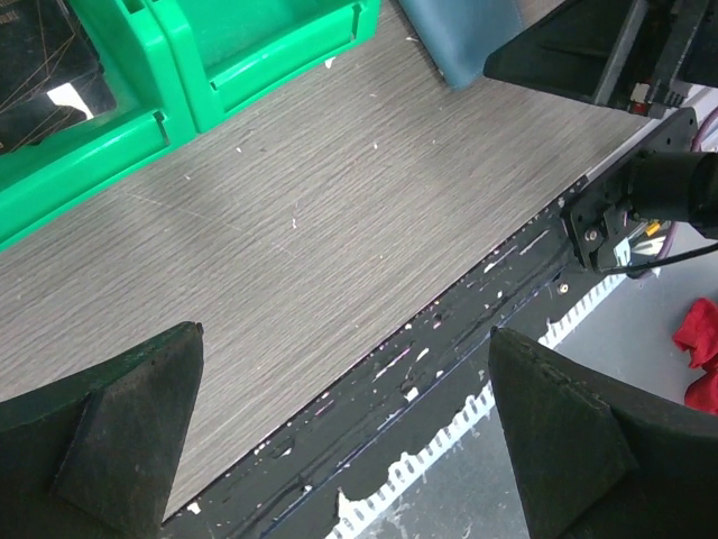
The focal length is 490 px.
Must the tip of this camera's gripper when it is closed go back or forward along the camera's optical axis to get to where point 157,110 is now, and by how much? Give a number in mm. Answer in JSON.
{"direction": "forward", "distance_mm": 73}

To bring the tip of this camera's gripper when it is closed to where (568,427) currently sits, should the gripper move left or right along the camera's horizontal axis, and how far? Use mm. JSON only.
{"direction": "right", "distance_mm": 45}

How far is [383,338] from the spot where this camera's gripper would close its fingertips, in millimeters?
221

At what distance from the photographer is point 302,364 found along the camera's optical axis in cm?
33.7

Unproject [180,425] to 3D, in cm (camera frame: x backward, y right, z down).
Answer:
(-12.7, -4.8, 4.1)

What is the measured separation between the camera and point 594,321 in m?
0.484

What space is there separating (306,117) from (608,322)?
37.8 centimetres

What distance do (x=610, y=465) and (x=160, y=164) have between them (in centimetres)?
26.0

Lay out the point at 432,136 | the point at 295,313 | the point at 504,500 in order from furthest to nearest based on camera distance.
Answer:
the point at 504,500 > the point at 432,136 > the point at 295,313

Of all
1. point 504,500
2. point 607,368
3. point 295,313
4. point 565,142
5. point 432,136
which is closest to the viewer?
point 295,313

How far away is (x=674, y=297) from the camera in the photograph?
0.548m

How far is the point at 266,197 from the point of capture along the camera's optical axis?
30.2cm

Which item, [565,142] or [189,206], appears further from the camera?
[565,142]

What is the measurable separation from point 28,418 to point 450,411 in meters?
0.373

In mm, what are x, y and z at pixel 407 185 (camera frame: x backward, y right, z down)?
(-351, 35, -60)

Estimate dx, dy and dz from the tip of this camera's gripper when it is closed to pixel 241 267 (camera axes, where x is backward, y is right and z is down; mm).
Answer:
(-154, -69, -20)

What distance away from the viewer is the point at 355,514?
15.06 inches

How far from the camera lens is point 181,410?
12.8 centimetres

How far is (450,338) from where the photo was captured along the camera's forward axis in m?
0.399

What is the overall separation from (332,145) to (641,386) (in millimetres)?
461

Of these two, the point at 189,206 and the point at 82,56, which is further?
the point at 189,206

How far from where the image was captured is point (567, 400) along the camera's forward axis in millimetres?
95

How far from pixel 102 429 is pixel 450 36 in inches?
12.34

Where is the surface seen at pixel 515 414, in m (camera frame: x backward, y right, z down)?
(-0.124, 0.040, 0.037)

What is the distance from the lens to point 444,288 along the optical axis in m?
0.386

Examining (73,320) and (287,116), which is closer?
(73,320)

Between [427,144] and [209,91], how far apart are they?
174 mm
